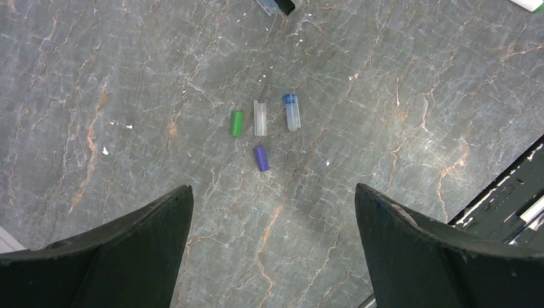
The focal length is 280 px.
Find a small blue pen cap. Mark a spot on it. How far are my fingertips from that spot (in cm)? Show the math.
Where the fingertips would meet: at (272, 189), depth ≈ 14.9 cm
Small blue pen cap: at (261, 158), depth ≈ 34.0 cm
Forward = object depth − fingertip depth = 34.0 − 14.9 = 19.1 cm
Right of the fingertips ≈ -1.6 cm
Down from the fingertips ≈ -1.4 cm
Total distance = √(forward² + right² + down²) = √(19.1² + (-1.6)² + (-1.4)²) = 19.2 cm
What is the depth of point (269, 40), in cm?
33.5
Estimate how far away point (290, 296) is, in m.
0.36
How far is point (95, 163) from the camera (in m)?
0.36
